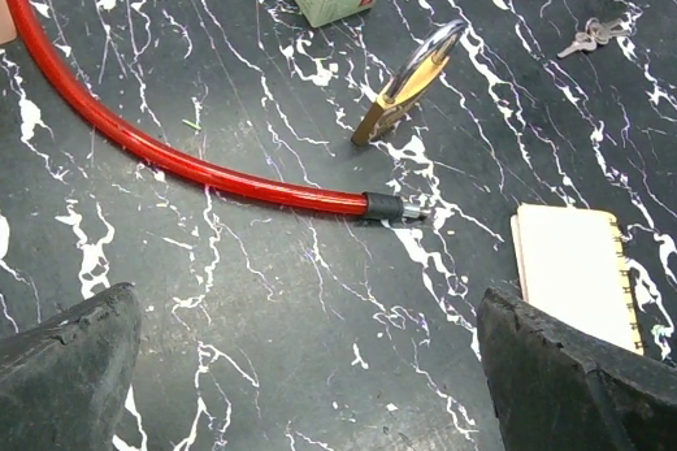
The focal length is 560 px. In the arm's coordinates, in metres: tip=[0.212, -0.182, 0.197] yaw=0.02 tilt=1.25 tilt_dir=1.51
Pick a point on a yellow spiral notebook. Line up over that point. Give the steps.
Yellow spiral notebook: at (572, 265)
Going straight down, the gripper lands at: (227, 373)
Gap right in the picture ~ 0.229 m
Gap up in the picture ~ 0.078 m
Picture right, in the arm's axes = (cos(yaw), sin(yaw)) = (cos(0.02), sin(0.02)) = (1.000, 0.020)
Picture up, in the arm's axes = (-sin(yaw), cos(yaw)) = (-0.020, 1.000)
Move = gap right * picture right + gap up * picture up = 0.229 * (1.000, 0.020) + 0.078 * (-0.020, 1.000) = (0.227, 0.083) m
Target = tip + move = (0.212, -0.182) + (0.227, 0.083) = (0.439, -0.099) m
Length of the move = sqrt(0.227**2 + 0.083**2) = 0.242 m
Lined up before moving (within 0.02 m)? 0.242 >= 0.02, so no
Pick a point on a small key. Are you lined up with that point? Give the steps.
Small key: at (584, 44)
Going straight down, the gripper lands at: (227, 373)
Gap right in the picture ~ 0.281 m
Gap up in the picture ~ 0.278 m
Picture right, in the arm's axes = (cos(yaw), sin(yaw)) = (cos(0.02), sin(0.02)) = (1.000, 0.020)
Picture up, in the arm's axes = (-sin(yaw), cos(yaw)) = (-0.020, 1.000)
Move = gap right * picture right + gap up * picture up = 0.281 * (1.000, 0.020) + 0.278 * (-0.020, 1.000) = (0.275, 0.284) m
Target = tip + move = (0.212, -0.182) + (0.275, 0.284) = (0.487, 0.102) m
Length of the move = sqrt(0.275**2 + 0.284**2) = 0.395 m
Lined up (within 0.02 m)? 0.395 >= 0.02, so no
